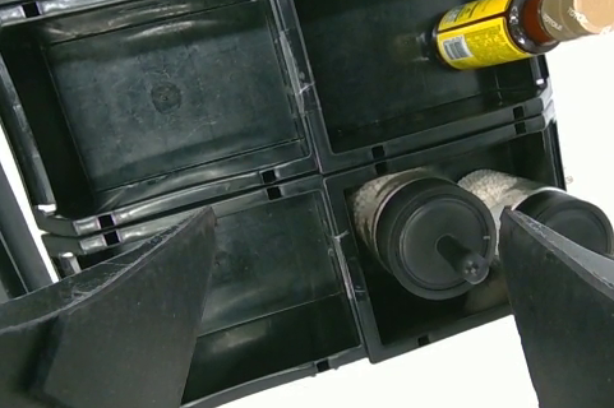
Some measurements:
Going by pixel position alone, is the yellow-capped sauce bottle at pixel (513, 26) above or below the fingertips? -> above
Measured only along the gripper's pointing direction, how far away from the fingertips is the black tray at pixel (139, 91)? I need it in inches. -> around 6.6 in
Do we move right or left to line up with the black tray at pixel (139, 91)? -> left
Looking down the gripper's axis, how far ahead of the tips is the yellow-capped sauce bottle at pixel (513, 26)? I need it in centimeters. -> around 13.7 cm
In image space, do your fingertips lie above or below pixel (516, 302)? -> above
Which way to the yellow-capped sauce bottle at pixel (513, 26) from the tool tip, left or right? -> right
